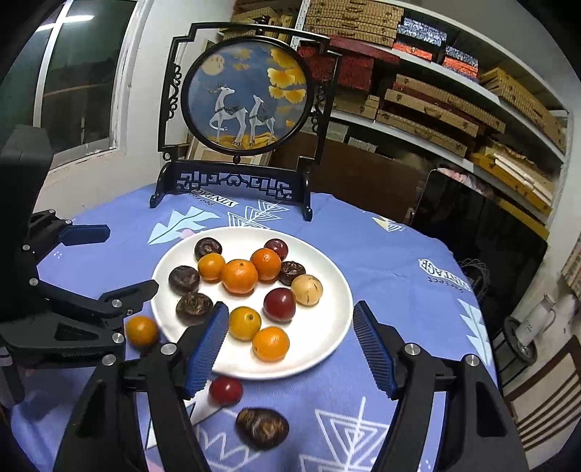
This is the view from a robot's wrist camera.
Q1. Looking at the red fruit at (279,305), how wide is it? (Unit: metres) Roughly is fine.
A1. It's about 0.04m across.

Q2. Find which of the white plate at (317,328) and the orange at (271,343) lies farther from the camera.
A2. That would be the white plate.

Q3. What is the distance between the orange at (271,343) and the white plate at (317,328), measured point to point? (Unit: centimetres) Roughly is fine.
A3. I get 8cm.

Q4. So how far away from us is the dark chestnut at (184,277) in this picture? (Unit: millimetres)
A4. Approximately 252mm.

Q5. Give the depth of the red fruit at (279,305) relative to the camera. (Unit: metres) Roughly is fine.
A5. Maybe 0.24m.

